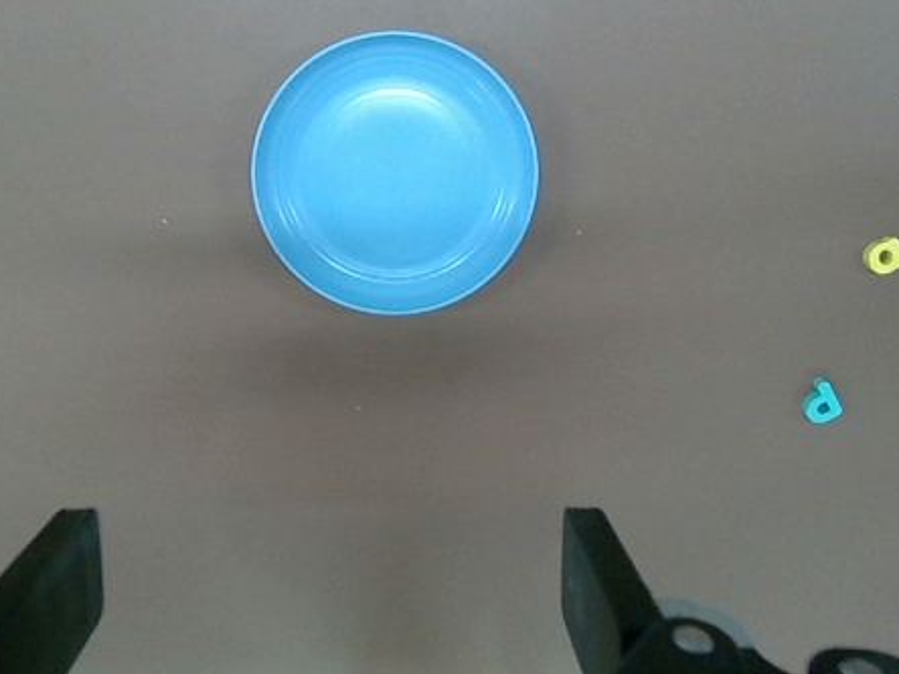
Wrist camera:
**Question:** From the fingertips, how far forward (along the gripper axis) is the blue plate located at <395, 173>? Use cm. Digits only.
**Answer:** 40.3

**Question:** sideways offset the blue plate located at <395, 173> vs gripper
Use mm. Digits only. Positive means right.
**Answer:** 19

